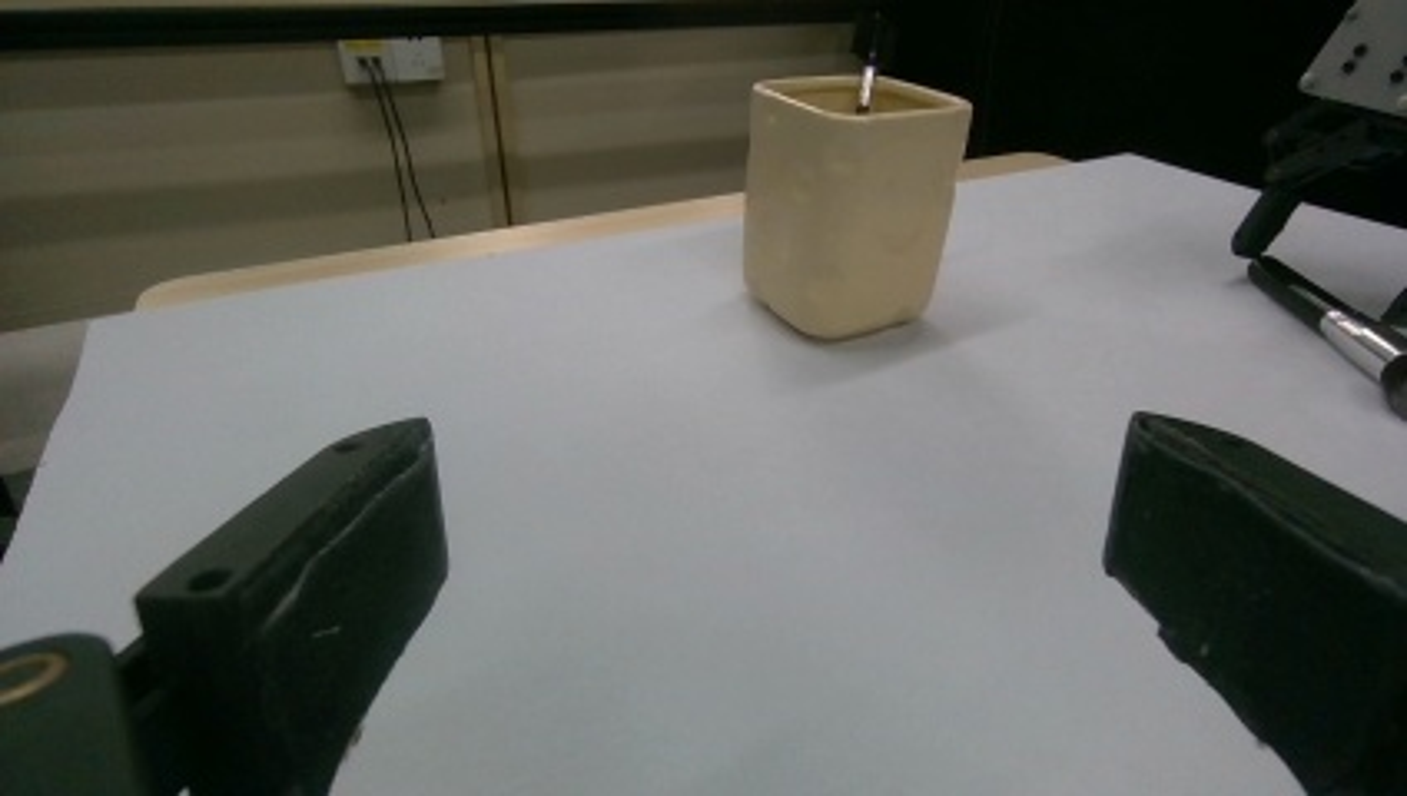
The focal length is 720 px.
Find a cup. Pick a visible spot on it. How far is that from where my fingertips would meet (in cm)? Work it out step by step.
Where the fingertips would meet: at (766, 445), depth ≈ 11.4 cm
Cup: at (851, 174), depth ≈ 30.2 cm
Forward = object depth − fingertip depth = 30.2 − 11.4 = 18.8 cm
Right of the fingertips ≈ 5.2 cm
Down from the fingertips ≈ -10.2 cm
Total distance = √(forward² + right² + down²) = √(18.8² + 5.2² + (-10.2)²) = 22.0 cm
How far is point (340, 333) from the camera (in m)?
0.353
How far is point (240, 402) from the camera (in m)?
0.303
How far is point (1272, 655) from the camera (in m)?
0.068
